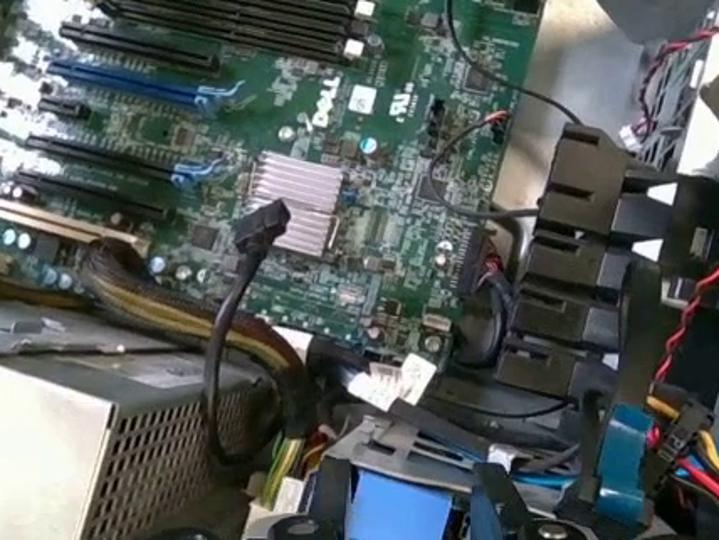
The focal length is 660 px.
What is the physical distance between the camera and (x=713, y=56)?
0.772 ft

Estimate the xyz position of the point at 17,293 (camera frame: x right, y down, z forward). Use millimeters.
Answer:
(-168, 12, 324)

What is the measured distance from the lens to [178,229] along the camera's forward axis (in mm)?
344

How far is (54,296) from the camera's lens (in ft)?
1.119

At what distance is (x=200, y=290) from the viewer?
33.9 cm

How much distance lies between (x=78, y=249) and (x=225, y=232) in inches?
3.15

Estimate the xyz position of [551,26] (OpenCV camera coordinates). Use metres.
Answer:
(0.097, -0.122, 0.337)

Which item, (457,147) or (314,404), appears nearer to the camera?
(314,404)

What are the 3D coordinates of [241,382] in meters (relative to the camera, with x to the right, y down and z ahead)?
(-0.054, 0.052, 0.300)

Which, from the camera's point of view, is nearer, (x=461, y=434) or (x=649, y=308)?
(x=649, y=308)

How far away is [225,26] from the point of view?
0.351 meters

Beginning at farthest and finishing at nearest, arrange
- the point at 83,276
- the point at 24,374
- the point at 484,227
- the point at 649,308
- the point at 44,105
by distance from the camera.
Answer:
the point at 44,105
the point at 484,227
the point at 83,276
the point at 24,374
the point at 649,308

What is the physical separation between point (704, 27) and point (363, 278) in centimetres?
17.7

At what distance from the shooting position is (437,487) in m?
0.185

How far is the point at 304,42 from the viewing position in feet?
1.123

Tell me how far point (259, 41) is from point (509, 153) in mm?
141

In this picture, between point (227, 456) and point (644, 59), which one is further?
point (644, 59)

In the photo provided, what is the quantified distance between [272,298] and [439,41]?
0.154 meters

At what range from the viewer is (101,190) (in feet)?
1.133

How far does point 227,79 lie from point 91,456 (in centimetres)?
22.5

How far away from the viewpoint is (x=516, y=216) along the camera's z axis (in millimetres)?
308

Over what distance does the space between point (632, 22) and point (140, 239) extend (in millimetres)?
247

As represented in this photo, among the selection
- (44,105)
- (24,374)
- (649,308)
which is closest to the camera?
(649,308)
